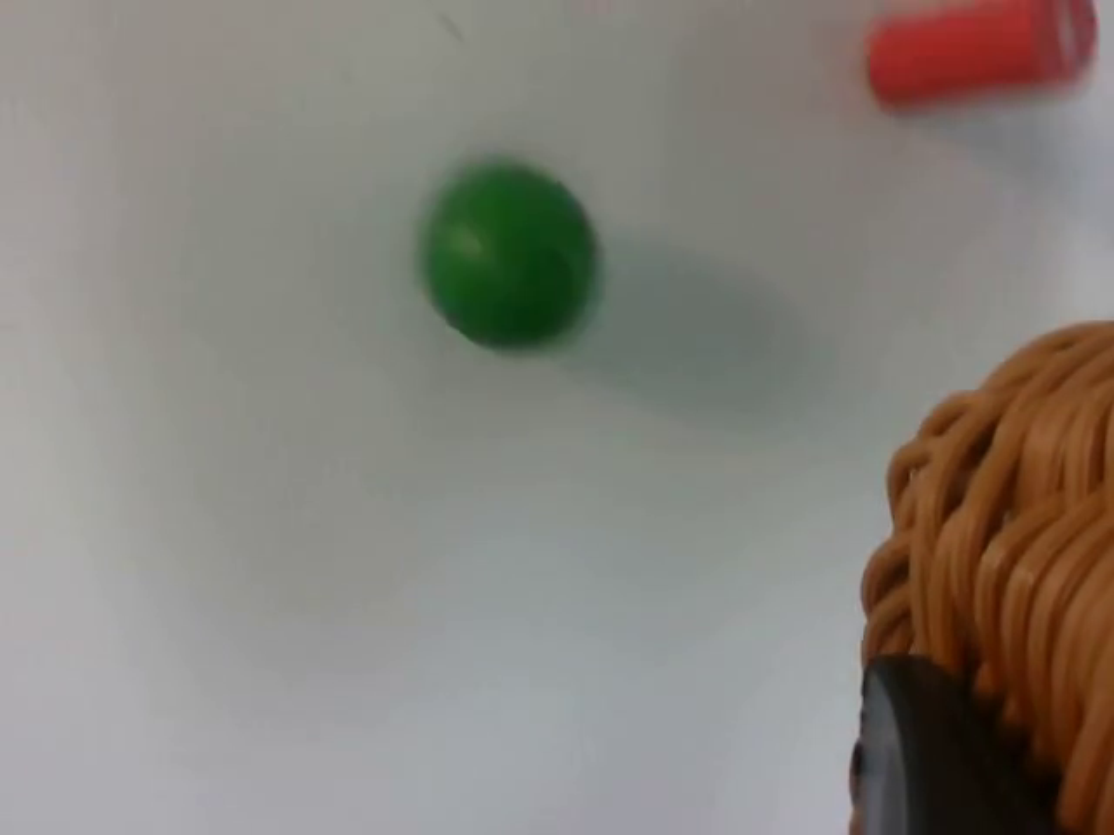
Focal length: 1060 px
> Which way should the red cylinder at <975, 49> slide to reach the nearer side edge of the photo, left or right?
right
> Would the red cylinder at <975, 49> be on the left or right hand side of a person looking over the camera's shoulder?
right
